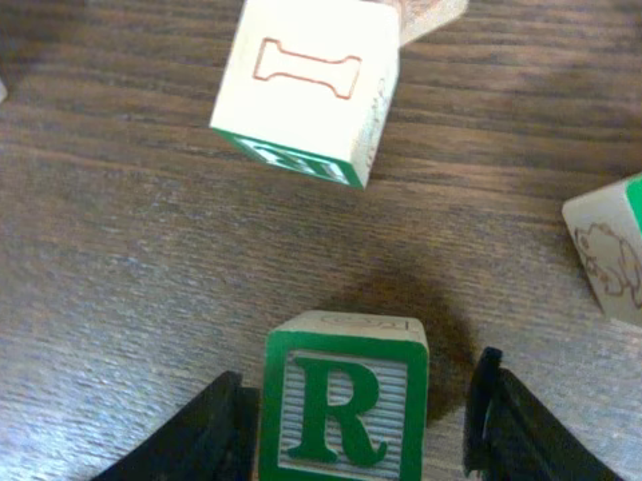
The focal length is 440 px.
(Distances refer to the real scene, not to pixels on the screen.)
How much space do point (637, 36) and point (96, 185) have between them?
0.479 feet

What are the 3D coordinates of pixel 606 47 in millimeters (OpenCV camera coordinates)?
(69, -47, 102)

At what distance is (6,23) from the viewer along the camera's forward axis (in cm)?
13.4

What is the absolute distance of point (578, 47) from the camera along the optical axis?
4.05 inches

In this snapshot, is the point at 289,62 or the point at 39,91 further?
the point at 39,91

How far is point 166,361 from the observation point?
0.119 meters

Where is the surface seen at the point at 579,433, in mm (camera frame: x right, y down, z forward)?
(61, 45, 99)

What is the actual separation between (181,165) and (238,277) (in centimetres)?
3.5

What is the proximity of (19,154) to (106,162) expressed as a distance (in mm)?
29

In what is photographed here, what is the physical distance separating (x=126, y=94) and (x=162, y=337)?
7.0 cm

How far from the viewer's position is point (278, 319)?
11.4 centimetres

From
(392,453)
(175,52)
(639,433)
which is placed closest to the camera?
(392,453)

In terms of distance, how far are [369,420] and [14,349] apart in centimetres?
11.0

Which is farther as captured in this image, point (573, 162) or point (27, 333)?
point (27, 333)

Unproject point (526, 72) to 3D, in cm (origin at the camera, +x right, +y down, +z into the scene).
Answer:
(5.1, -4.2, 10.5)

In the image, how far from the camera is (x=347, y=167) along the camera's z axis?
89 mm

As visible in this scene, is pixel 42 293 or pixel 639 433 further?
pixel 42 293

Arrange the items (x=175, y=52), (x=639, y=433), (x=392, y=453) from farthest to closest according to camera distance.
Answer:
(x=175, y=52) → (x=639, y=433) → (x=392, y=453)

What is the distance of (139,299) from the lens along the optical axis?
0.398 ft

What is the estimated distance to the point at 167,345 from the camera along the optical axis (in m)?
0.119

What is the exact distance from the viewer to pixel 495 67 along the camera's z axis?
10.6 cm

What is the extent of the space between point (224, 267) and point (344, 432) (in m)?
0.057

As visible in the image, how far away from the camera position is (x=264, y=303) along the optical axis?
11.5cm
